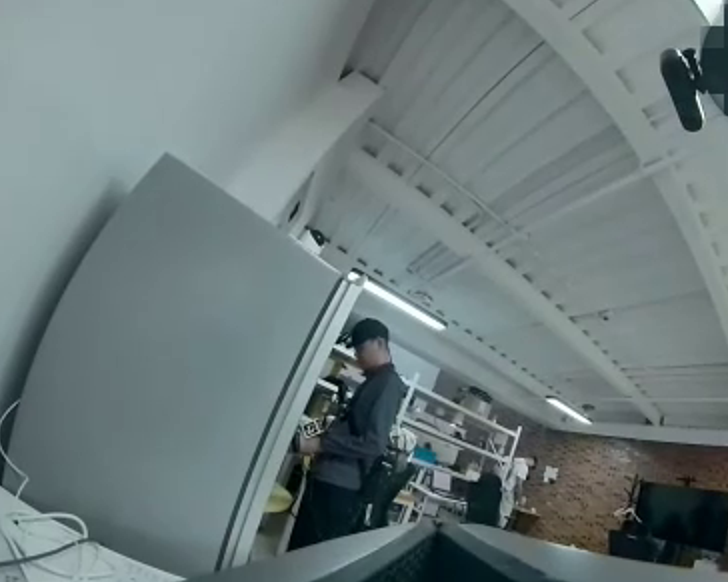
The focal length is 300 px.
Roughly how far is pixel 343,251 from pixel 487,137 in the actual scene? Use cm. around 227.3 cm
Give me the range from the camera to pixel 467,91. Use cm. around 159.0 cm
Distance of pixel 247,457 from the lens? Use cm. around 59.6 cm
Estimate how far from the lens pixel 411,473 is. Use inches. around 77.3 in
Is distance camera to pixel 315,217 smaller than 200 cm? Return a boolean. false
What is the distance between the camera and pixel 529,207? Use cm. around 197.4 cm
